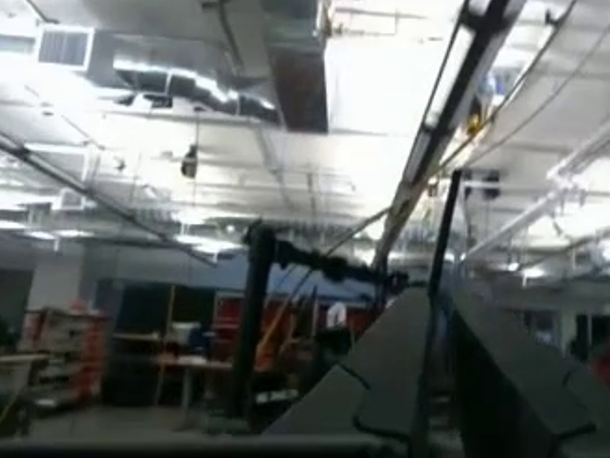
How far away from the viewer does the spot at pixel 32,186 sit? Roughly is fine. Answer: 5.0 m.
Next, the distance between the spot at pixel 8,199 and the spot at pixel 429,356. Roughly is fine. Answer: 5.4 m.
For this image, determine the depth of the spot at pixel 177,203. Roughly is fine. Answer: 5.0 m.
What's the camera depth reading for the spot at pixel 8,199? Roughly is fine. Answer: 5.0 m.
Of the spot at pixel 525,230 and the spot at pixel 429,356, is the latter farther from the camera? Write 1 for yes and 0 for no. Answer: 0
